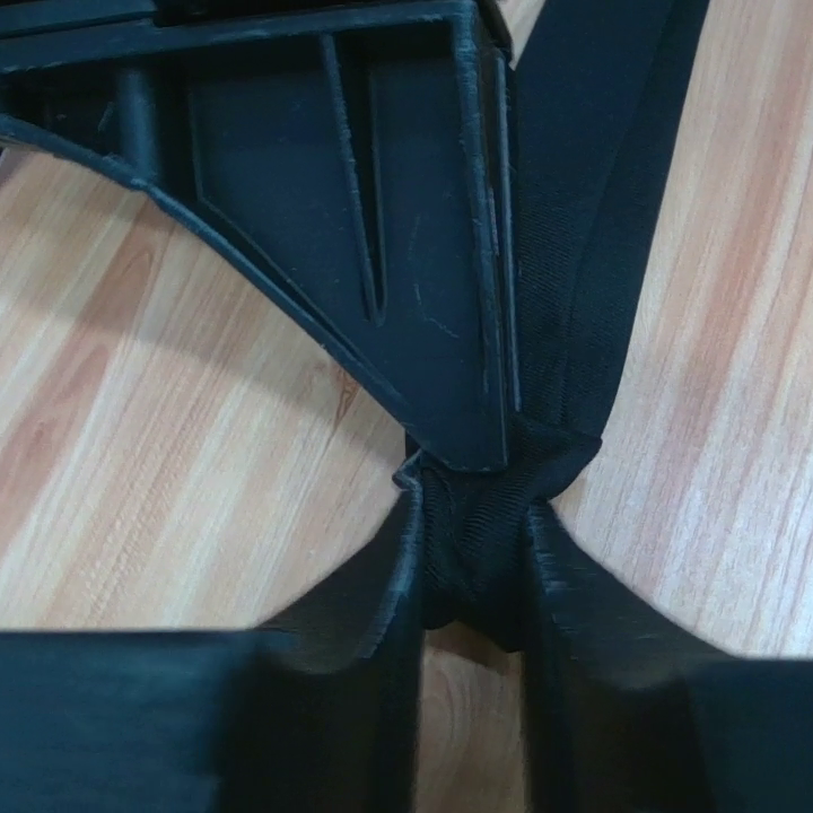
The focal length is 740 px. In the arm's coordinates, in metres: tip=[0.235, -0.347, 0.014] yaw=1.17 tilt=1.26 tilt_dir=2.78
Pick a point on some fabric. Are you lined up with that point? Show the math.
Fabric: at (595, 203)
Where the gripper would land, going straight down: (476, 507)
Offset right in the image ≈ 0.027 m
Offset up in the image ≈ 0.074 m
Image right, in the arm's axes = (cos(yaw), sin(yaw)) = (cos(1.17), sin(1.17)) = (0.390, 0.921)
Image up, in the arm's axes = (-sin(yaw), cos(yaw)) = (-0.921, 0.390)
Move = offset right × image right + offset up × image up = 0.027 × (0.390, 0.921) + 0.074 × (-0.921, 0.390) = (-0.058, 0.054) m
Goal = tip + move = (0.235, -0.347) + (-0.058, 0.054) = (0.177, -0.293) m
Distance to move = √((-0.058)² + 0.054²) = 0.079 m
Lined up (within 0.02 m)? 0.079 ≥ 0.02, so no
